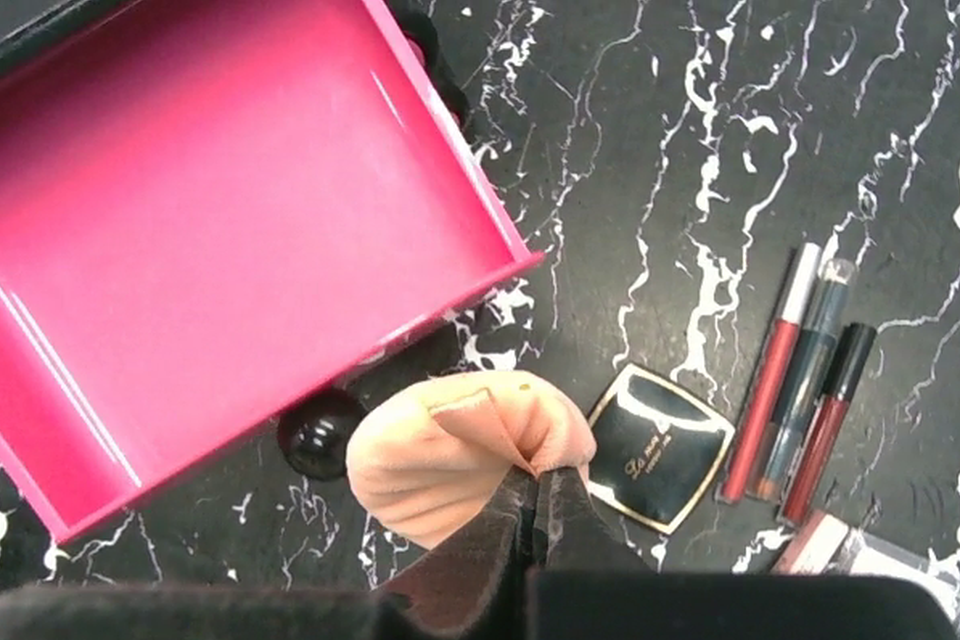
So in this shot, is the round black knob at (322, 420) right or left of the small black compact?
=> left
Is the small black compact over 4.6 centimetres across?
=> yep
